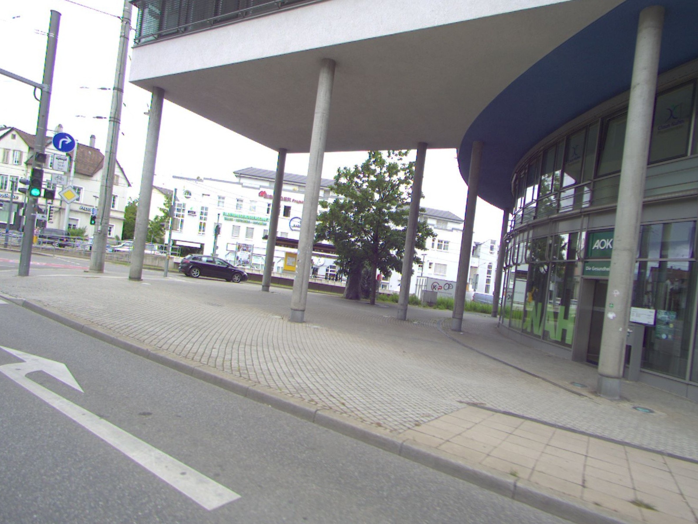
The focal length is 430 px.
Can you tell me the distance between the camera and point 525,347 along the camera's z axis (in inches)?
534

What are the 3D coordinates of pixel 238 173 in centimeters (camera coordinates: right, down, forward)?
(-1401, -1080, 5586)

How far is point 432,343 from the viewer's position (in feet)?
38.9

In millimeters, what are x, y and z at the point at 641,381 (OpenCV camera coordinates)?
(6625, 2592, 9389)

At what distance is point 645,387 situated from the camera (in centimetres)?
907

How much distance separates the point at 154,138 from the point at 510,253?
14.5 meters

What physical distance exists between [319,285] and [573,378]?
100ft

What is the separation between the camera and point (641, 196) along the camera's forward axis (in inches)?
303

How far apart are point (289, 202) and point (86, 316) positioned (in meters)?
47.4

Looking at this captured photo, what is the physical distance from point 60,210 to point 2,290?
52.5m

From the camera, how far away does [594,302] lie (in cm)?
1159

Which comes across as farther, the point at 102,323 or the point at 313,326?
the point at 313,326

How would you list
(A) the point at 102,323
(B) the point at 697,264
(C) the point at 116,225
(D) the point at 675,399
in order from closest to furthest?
(A) the point at 102,323
(D) the point at 675,399
(B) the point at 697,264
(C) the point at 116,225

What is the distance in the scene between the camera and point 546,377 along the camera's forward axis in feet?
28.9

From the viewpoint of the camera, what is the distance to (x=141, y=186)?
15.7 meters

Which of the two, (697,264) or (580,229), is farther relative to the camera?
(580,229)

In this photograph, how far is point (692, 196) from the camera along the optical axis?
8650 millimetres

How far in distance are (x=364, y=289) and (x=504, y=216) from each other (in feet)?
34.1

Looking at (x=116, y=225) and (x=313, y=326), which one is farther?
(x=116, y=225)

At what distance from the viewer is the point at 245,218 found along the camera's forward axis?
54.5m

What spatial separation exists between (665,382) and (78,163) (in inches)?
2564

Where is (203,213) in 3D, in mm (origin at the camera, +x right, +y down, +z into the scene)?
(-17907, -5780, 54387)

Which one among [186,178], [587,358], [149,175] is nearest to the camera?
[587,358]
